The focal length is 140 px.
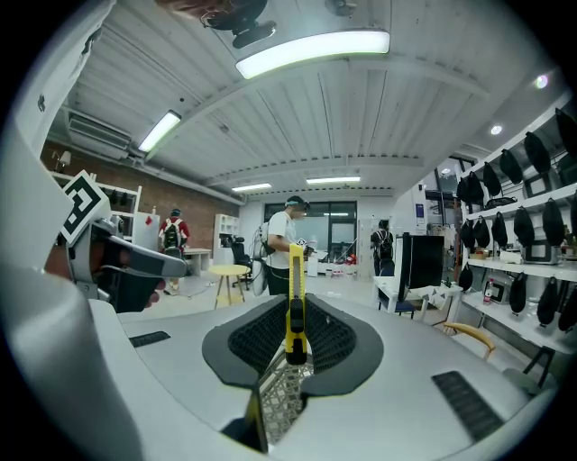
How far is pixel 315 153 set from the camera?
2517mm

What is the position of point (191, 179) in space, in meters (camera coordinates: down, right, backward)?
(-1.538, -3.131, -3.435)

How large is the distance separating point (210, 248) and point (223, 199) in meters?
1.858

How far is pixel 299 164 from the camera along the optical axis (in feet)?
9.265

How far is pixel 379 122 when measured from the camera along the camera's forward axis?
1480 mm

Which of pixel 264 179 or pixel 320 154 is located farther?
pixel 264 179

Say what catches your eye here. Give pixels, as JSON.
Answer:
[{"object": "yellow utility knife", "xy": [295, 302]}]

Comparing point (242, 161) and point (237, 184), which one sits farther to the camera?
point (237, 184)

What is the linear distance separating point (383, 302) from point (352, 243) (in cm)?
298.8

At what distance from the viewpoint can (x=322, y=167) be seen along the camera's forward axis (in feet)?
8.760

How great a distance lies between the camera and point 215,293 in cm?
235.0

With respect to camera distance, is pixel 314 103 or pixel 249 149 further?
pixel 249 149

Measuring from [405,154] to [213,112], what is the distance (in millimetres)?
3416

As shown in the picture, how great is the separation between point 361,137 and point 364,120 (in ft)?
1.291

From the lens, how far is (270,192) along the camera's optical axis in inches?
196.39

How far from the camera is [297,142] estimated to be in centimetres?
222.9

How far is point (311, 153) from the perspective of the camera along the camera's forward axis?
8.330 feet

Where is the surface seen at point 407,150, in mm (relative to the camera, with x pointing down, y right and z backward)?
(-1497, 2126, -1910)
